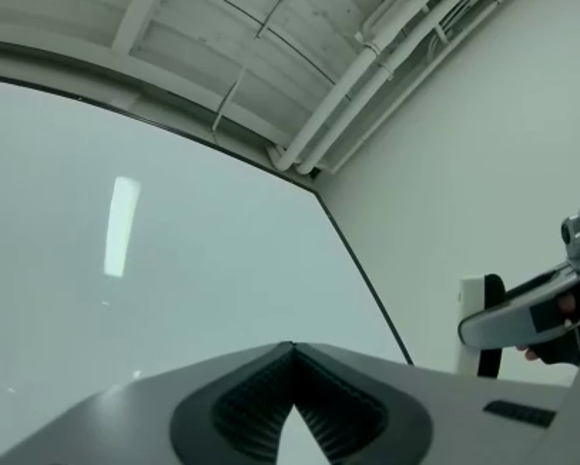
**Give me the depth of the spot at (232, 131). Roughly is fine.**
About 5 feet.

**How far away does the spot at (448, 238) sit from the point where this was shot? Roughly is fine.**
I'd say 3 feet.

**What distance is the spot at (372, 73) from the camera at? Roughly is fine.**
4 feet from the camera.

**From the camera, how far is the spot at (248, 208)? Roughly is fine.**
I'd say 1 foot.

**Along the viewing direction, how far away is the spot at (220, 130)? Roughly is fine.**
The camera is 5 feet from the spot at (220, 130).

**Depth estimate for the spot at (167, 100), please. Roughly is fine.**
Maybe 4 feet.

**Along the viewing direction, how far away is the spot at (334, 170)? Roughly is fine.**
The spot at (334, 170) sits about 6 feet away.

